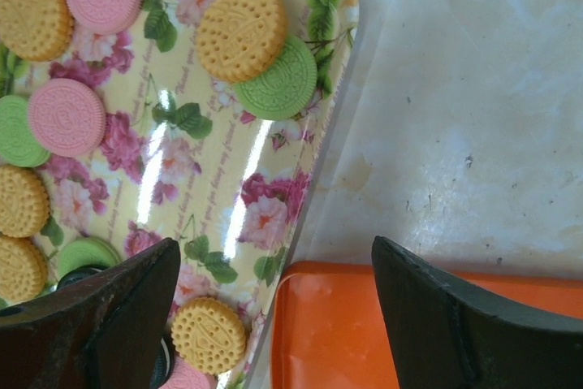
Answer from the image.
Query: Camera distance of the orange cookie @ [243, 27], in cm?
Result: Estimated at 16.6 cm.
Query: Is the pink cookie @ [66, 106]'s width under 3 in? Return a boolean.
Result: True
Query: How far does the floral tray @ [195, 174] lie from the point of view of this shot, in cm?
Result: Maybe 20.6 cm.
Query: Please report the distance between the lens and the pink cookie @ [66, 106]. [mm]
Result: Depth: 202 mm.
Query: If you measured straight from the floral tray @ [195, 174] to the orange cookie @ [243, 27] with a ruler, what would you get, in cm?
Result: Close to 8.5 cm.
